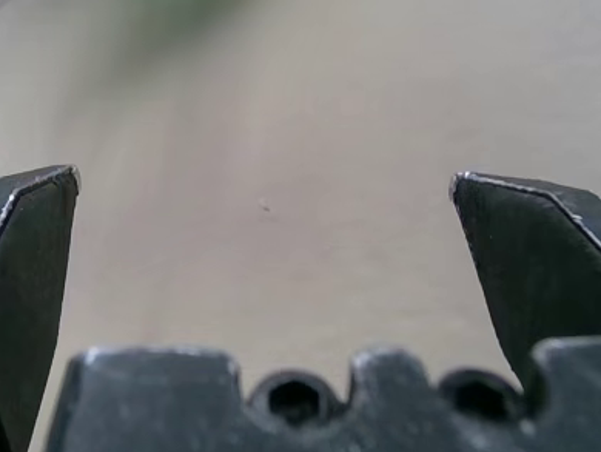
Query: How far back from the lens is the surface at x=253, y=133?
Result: 21.0 centimetres
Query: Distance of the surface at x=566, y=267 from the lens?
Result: 7.9 centimetres
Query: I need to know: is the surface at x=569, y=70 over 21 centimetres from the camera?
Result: No
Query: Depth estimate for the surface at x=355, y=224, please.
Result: 17.1 centimetres
